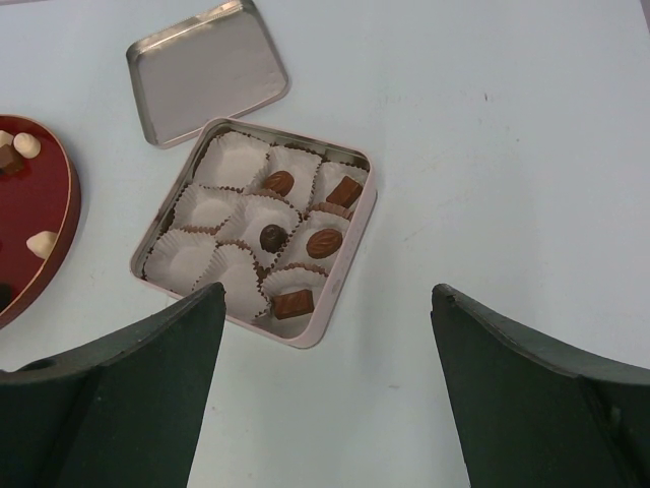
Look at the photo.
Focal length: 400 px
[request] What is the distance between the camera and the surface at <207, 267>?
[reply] ~37.4cm
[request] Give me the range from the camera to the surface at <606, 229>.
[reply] ~35.2cm
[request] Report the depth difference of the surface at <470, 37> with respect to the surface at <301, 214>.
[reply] ~7.0cm
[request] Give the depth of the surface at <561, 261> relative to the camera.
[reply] ~34.9cm
